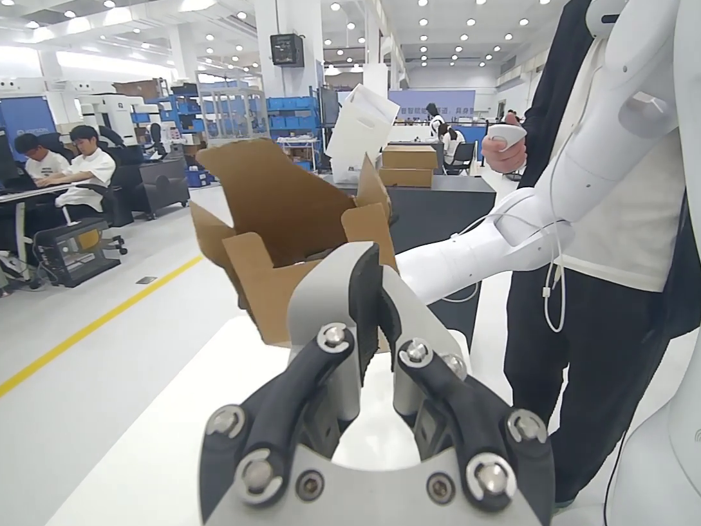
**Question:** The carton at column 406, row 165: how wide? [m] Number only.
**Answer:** 0.213

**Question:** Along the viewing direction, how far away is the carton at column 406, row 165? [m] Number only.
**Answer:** 1.185

